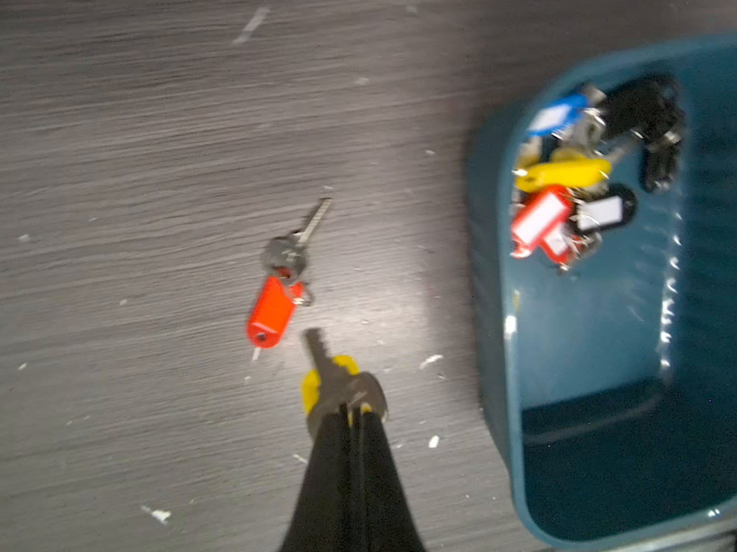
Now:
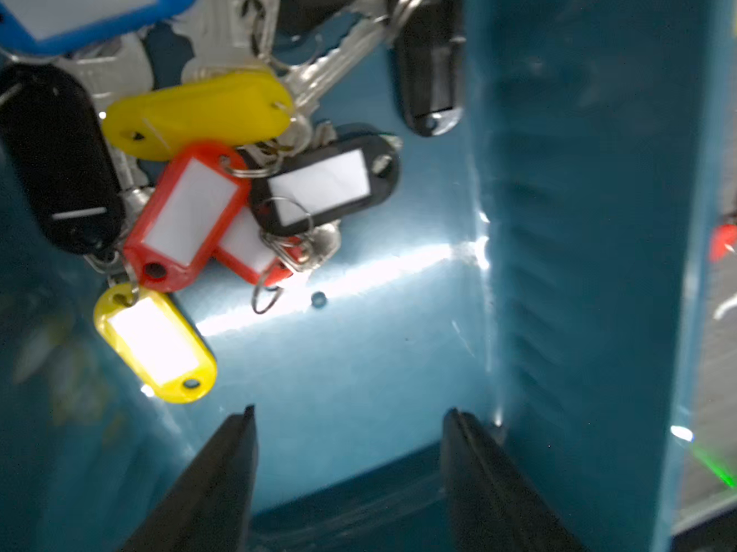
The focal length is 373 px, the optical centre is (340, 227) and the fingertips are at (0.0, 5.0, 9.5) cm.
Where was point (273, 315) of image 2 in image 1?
[553, 280]
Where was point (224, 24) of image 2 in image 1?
[579, 135]
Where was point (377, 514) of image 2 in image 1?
[581, 429]
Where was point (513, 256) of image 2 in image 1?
[692, 265]
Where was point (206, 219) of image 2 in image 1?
[545, 222]
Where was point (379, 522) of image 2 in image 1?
[583, 434]
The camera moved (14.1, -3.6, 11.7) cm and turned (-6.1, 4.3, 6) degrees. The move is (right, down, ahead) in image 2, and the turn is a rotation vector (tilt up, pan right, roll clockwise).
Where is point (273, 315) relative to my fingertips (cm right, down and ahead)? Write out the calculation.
In image 1: (553, 280)
Lens distortion: small
With the camera's turn undone = (553, 280) rotated by (6.1, -4.3, -6) degrees = (518, 219)
Parallax in x = 518 - 273 = 245 px
Pixels from centre = 518 - 340 = 178 px
Depth = (focal length × move right - pixels from centre × move ahead) / parallax = (373 × 14.1 - 178 × 11.7) / 245 = (5259.3 - 2082.6) / 245 = 3176.7 / 245 = 13.0 cm
Right of the camera ≈ -2.3 cm
Down from the camera ≈ 2.9 cm
Offset = (right, down, depth) - fingertips = (-2.3, 2.9, 13.0) - (0.0, 5.0, 9.5) = (-2.3, -2.1, 3.5) cm
Between the fingers? no
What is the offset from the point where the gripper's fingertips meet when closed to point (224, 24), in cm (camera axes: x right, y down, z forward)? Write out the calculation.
In image 1: (579, 135)
Lens distortion: small
With the camera's turn undone = (579, 135) rotated by (6.1, -4.3, -6) degrees = (536, 73)
Parallax in x = 536 - 224 = 312 px
Pixels from centre = 536 - 340 = 196 px
Depth = (focal length × move right - pixels from centre × move ahead) / parallax = (373 × 14.1 - 196 × 11.7) / 312 = (5259.3 - 2293.2) / 312 = 2966.1 / 312 = 9.5 cm
Right of the camera ≈ -3.0 cm
Down from the camera ≈ -4.9 cm
Offset = (right, down, depth) - fingertips = (-3.0, -4.9, 9.5) - (0.0, 5.0, 9.5) = (-3.0, -9.9, 0.0) cm
Between the fingers? no
